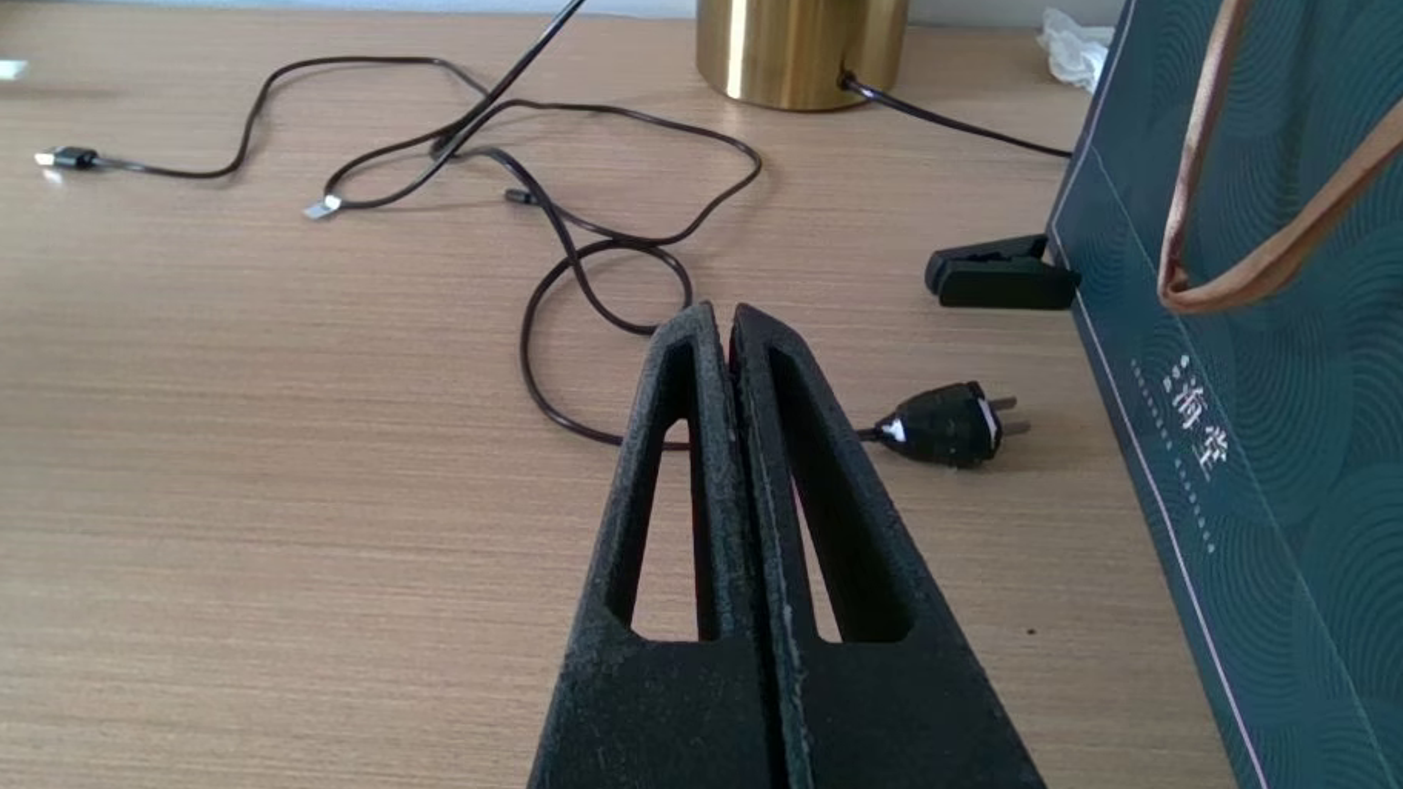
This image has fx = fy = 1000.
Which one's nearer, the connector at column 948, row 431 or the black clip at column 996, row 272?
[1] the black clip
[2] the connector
2
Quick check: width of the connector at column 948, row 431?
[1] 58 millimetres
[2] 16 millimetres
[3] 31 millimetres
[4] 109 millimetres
3
